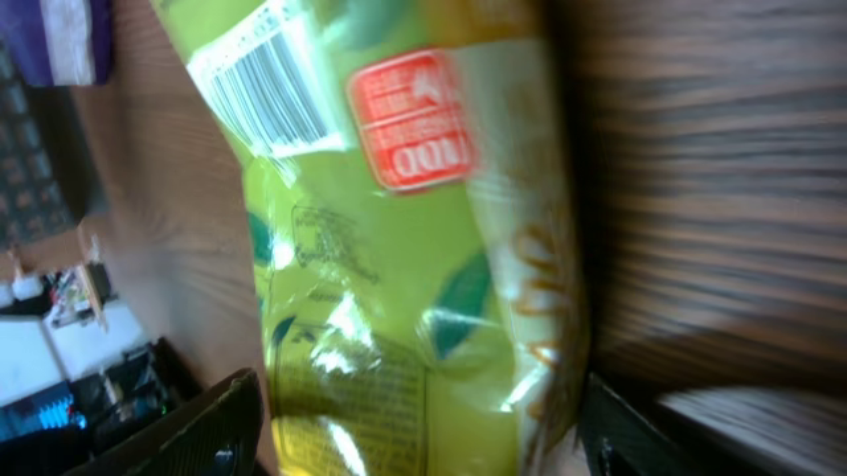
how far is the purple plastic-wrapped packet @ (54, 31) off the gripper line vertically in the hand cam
3.1in up.
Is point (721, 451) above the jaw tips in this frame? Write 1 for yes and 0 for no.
0.
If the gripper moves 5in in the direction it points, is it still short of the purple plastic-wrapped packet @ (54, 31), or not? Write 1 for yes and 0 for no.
1
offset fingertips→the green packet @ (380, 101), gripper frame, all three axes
0.2in to the left, 2.5in up, 0.2in back.
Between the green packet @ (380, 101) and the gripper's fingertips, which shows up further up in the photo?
The green packet @ (380, 101).
